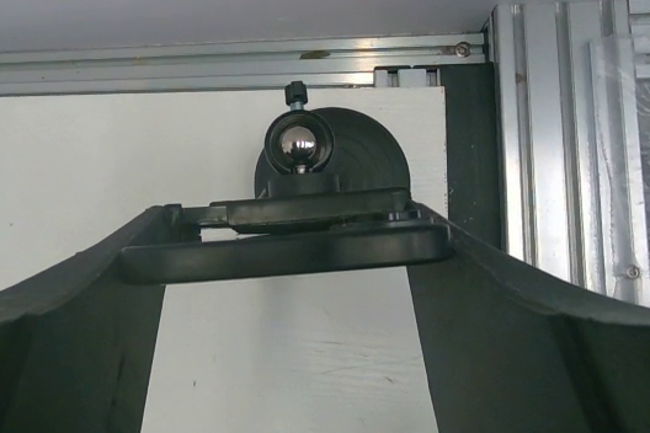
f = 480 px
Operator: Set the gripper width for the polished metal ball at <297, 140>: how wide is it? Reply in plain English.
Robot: For the polished metal ball at <297, 140>, the width is 0.5 inches.
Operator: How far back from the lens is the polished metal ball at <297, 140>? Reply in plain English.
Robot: The polished metal ball at <297, 140> sits 7.2 inches from the camera.
